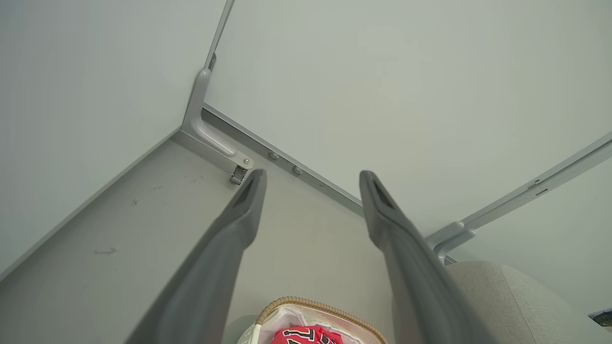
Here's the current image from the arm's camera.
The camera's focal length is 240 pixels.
(1) Estimate the camera's range to pixel column 180, row 87.
Solution: 455mm.
(2) Please tell me the depth of pixel column 258, row 101 as seen from the camera.
Solution: 658mm.
(3) Tell me how far into the scene pixel column 306, row 290 sits, measured from the camera.
Solution: 584mm.
(4) closest to cam between pixel column 104, row 179 and pixel column 338, row 239?
Solution: Pixel column 104, row 179.
(5) Pixel column 278, row 37 closer than pixel column 158, row 94? True or false?
Solution: False.
(6) What's the as-the-crow-flies distance from pixel column 158, row 94 to pixel column 306, row 290?
Solution: 543mm.
(7) What's the length of the vector from pixel column 104, row 179 to pixel column 258, row 101?
Solution: 398mm.
